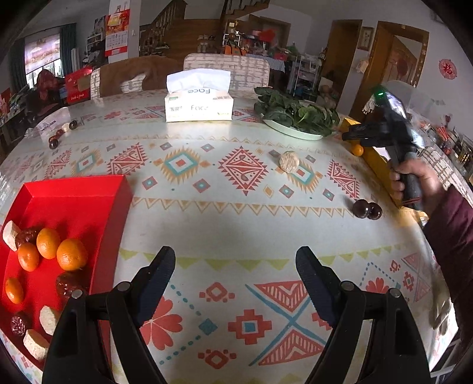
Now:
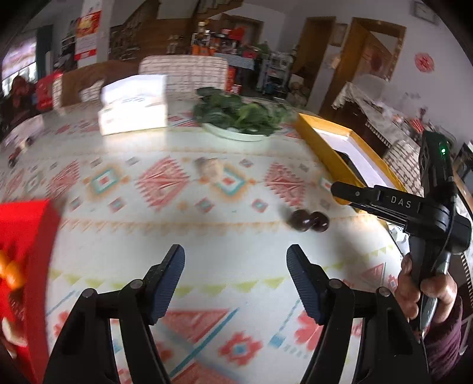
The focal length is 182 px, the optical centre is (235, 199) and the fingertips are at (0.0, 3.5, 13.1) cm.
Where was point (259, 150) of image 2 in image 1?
[317, 148]
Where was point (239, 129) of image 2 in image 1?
[299, 128]
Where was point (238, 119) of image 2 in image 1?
[299, 119]
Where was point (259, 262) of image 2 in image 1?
[334, 240]
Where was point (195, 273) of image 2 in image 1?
[288, 248]
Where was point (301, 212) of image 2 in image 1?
[362, 201]
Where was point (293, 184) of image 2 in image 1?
[349, 179]
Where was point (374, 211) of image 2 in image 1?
[413, 206]
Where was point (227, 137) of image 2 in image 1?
[289, 134]
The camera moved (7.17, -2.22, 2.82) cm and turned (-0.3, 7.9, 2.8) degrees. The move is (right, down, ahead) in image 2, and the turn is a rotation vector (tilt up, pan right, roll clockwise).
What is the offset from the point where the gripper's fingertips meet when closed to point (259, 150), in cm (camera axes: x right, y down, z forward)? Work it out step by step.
Same point in image 1: (317, 148)
Lens distortion: too large to triangulate
Estimated depth ≈ 32.9 cm
Right of the camera ≈ 4.3 cm
Down from the camera ≈ -9.1 cm
Offset = (right, down, depth) − fingertips = (4.3, -9.1, 32.9) − (0.0, 3.5, 13.1) = (4.3, -12.6, 19.8) cm
Between the fingers? no
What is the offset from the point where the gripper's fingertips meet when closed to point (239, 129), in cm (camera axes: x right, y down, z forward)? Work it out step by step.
Same point in image 1: (299, 128)
Lens distortion: too large to triangulate
Estimated depth ≈ 32.7 cm
Right of the camera ≈ 0.6 cm
Down from the camera ≈ -13.2 cm
Offset = (right, down, depth) − fingertips = (0.6, -13.2, 32.7) − (0.0, 3.5, 13.1) = (0.6, -16.7, 19.6) cm
Between the fingers? no
